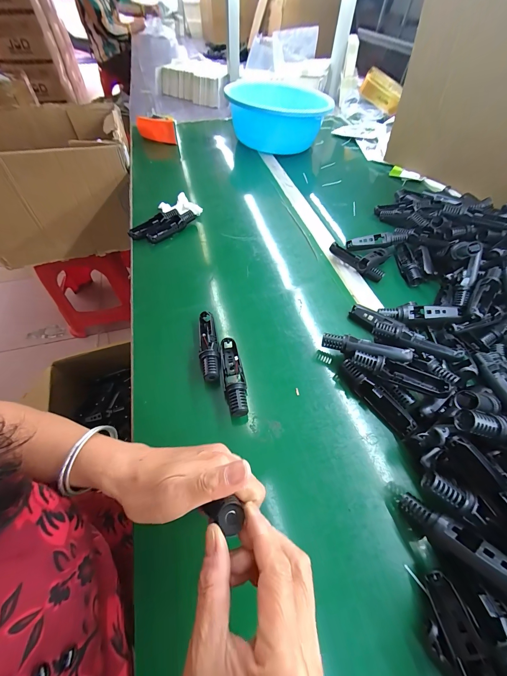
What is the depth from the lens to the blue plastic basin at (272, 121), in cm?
90.0
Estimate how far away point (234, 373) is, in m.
0.37
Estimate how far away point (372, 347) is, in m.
0.37
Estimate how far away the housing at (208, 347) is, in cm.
40.7
